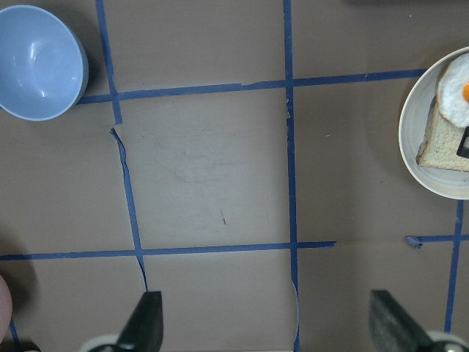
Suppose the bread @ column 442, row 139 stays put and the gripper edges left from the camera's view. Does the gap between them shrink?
no

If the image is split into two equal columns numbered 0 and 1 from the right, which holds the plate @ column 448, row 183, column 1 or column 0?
column 0

